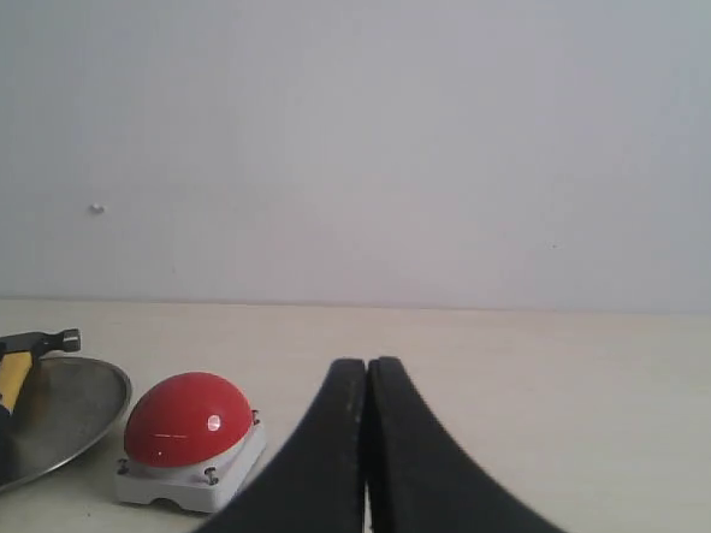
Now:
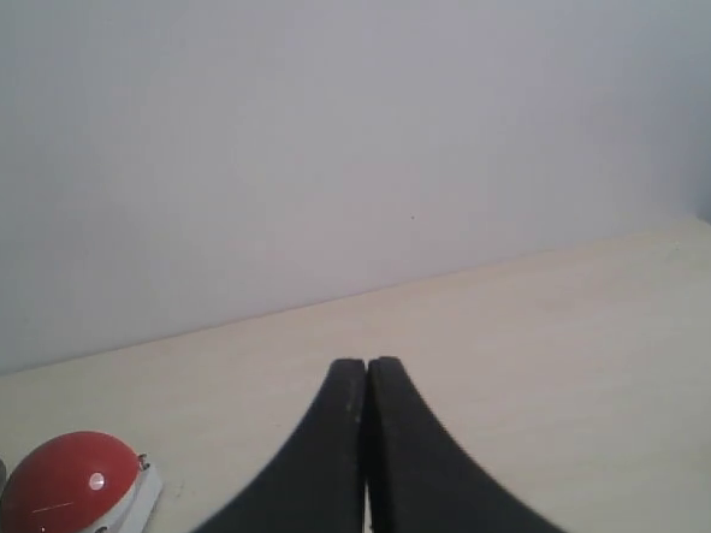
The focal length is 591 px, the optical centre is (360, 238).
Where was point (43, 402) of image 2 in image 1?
[170, 336]
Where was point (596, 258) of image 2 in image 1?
out of view
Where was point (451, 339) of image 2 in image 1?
[572, 380]
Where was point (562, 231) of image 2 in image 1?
out of view
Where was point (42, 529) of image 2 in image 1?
[159, 453]
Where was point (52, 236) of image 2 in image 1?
[210, 187]
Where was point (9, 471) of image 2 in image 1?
[137, 391]
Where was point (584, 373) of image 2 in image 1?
out of view
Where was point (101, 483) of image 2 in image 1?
[217, 425]
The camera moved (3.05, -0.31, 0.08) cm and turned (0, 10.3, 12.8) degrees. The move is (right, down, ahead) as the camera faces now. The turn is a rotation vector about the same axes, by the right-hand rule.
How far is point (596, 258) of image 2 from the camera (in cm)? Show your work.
In image 1: out of view, so can't triangulate
Depth ≈ 67.8 cm
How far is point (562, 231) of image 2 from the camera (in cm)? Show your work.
In image 1: out of view, so can't triangulate
Depth ≈ 70.3 cm
